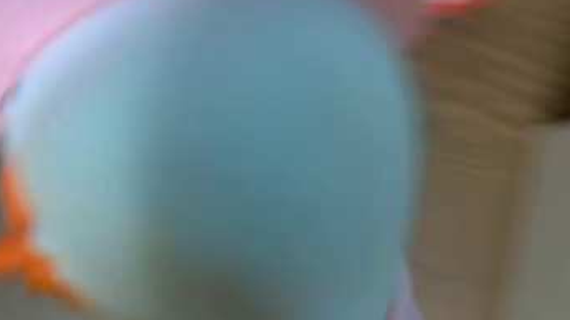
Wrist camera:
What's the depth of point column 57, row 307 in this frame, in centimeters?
27.1 centimeters.
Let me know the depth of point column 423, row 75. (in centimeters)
28.1 centimeters.
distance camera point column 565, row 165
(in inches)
9.5 inches.
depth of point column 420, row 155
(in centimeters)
28.1 centimeters.
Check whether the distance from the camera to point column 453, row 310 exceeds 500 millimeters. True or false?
False.
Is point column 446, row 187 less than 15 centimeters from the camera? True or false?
False.
